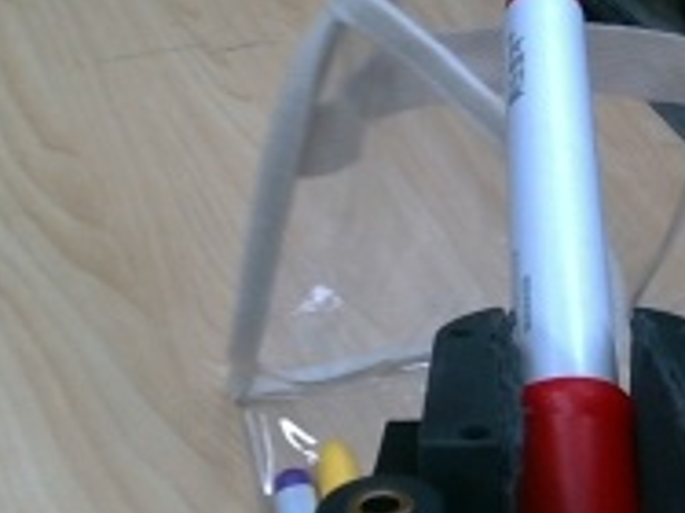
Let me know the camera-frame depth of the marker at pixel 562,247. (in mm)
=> 116 millimeters
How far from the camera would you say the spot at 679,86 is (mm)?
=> 273 millimeters
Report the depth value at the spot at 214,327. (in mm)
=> 375 millimeters
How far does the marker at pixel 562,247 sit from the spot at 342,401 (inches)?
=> 9.8 inches
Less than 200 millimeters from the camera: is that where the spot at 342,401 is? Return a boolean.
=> False
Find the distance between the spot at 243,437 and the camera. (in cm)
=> 34.1 centimeters
